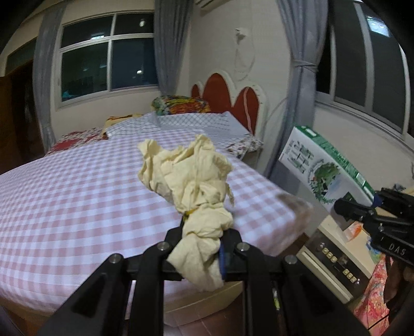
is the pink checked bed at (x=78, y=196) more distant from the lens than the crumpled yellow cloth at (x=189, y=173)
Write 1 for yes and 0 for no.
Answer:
1
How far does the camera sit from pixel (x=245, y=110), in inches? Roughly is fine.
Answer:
48 inches
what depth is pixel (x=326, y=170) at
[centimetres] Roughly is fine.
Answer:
13 centimetres
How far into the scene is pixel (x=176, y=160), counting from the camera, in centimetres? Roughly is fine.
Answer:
12 centimetres
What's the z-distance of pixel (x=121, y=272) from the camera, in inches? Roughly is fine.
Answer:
2 inches
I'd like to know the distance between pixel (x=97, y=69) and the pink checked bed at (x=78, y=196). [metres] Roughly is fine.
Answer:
2.39 metres
